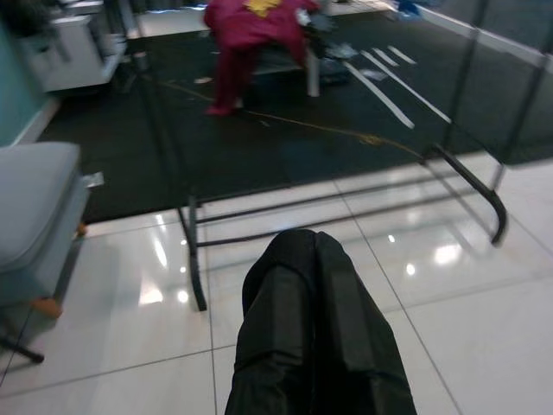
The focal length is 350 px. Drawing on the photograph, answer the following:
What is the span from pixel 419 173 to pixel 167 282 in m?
1.01

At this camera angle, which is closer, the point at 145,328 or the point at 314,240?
the point at 314,240

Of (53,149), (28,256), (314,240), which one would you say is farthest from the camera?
(53,149)

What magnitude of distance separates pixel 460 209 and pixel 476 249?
17.8 centimetres

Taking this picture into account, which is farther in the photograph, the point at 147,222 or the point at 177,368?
the point at 147,222

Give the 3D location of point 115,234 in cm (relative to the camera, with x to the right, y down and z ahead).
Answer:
(-57.0, 9.4, 120.8)

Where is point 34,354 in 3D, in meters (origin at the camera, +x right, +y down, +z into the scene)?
(-0.608, 0.365, 0.866)

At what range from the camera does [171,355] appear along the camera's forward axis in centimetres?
88.6

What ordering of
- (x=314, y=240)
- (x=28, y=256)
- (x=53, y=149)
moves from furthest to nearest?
(x=53, y=149), (x=28, y=256), (x=314, y=240)

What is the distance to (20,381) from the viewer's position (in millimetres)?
860

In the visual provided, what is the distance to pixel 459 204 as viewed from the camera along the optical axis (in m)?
1.24

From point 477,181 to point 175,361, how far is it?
42.63 inches

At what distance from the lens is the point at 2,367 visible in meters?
0.89

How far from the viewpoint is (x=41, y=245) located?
83.8cm

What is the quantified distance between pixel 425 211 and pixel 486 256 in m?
0.24

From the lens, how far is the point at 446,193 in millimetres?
1284

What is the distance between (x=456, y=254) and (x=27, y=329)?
1256mm

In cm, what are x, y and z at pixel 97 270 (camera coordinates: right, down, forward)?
(-57.5, 19.7, 109.7)

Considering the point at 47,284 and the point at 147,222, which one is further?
the point at 147,222

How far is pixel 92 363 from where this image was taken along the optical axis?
88.1cm

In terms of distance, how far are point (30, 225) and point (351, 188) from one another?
100.1 cm

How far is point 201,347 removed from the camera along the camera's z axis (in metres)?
0.90

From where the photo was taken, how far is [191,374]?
85.0cm
